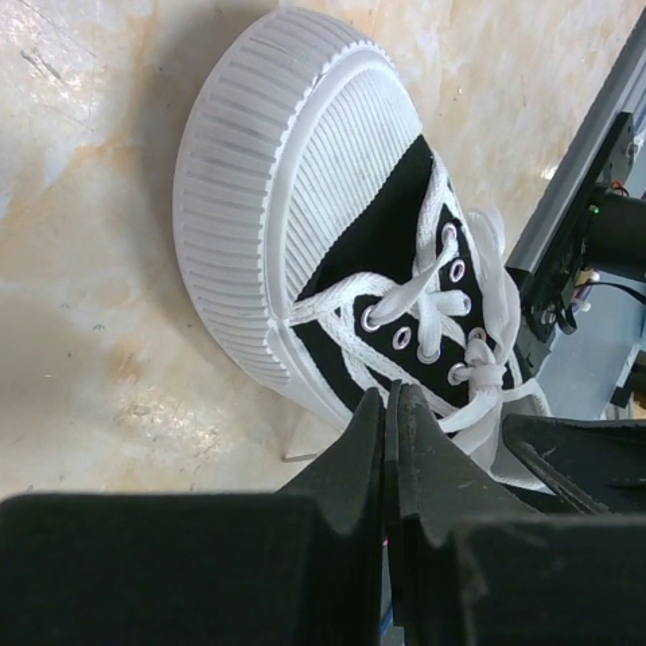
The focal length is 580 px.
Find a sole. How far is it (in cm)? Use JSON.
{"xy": [296, 57], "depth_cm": 14.5}
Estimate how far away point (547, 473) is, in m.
0.190
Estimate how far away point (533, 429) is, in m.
0.202
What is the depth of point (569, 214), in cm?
44.6
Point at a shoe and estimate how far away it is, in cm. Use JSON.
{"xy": [351, 290], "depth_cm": 17.8}
